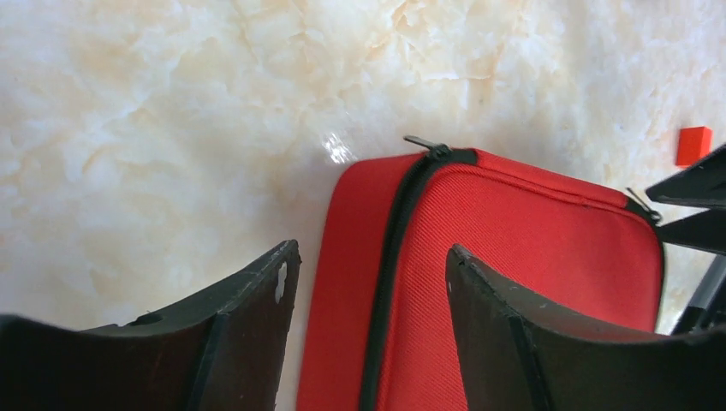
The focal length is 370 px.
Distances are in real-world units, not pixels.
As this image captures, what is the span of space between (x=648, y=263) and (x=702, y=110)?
397mm

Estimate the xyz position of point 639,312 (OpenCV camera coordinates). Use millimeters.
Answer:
(202, 80, 273)

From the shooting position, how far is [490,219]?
198mm

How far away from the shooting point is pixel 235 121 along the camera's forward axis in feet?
0.723

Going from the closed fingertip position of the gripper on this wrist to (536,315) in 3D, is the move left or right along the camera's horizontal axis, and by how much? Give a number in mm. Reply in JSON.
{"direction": "right", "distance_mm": 36}

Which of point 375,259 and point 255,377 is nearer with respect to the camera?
point 255,377

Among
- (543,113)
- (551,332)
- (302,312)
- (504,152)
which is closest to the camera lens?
(551,332)

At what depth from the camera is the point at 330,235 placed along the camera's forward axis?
9.15 inches

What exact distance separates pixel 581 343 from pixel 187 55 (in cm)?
22.8

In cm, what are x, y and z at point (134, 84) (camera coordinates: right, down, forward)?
(-12.5, -6.5, 19.5)

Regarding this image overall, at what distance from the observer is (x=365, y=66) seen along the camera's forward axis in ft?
0.854

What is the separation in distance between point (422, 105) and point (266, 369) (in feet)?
0.754

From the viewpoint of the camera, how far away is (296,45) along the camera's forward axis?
236mm

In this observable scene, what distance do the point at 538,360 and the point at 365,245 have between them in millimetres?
131

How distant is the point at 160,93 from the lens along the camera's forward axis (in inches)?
7.91

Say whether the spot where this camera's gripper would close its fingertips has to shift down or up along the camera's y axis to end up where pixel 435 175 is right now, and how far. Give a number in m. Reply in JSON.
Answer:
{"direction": "up", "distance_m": 0.034}

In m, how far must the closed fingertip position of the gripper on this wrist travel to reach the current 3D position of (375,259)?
0.034

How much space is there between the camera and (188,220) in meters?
0.211

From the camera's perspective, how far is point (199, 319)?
0.240ft

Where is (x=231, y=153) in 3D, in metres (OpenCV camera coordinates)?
(-0.082, -0.031, 0.221)

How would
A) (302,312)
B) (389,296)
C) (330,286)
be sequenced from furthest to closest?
(302,312), (330,286), (389,296)

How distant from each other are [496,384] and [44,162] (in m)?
0.220

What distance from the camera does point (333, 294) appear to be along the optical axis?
215mm

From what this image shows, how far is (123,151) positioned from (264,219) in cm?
8.4

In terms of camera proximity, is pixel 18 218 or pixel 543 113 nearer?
pixel 18 218

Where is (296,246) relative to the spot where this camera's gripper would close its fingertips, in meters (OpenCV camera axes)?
(-0.030, -0.003, 0.004)

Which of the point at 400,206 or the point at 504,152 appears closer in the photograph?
the point at 400,206
